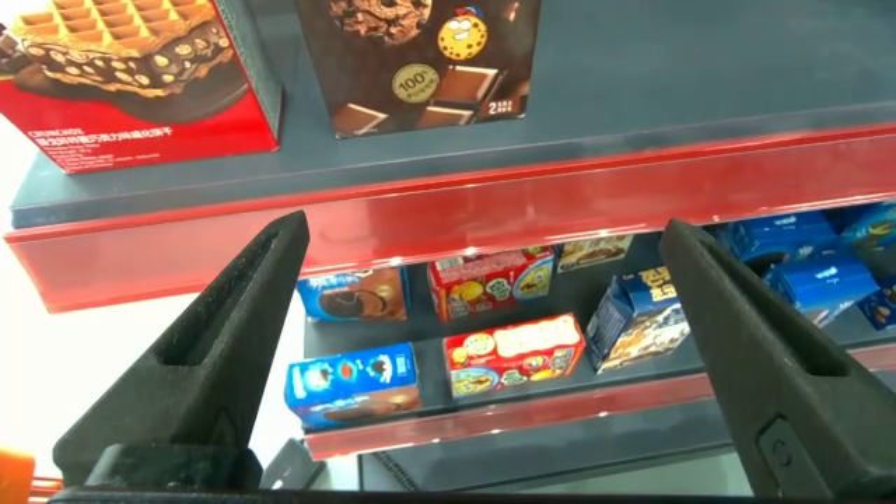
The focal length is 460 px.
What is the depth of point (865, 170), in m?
0.206
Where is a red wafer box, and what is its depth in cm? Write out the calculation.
Position in the image: (527, 352)
Edges: (448, 368), (584, 341)
Size in pixels = √((584 - 448)² + (368 - 341)²) = 139 px
True size ≈ 14.6 cm
Depth = focal length · true size / size in pixels = 460 · 14.6 / 139 = 48.3 cm
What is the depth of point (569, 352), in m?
0.487
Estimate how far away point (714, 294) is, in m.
0.101
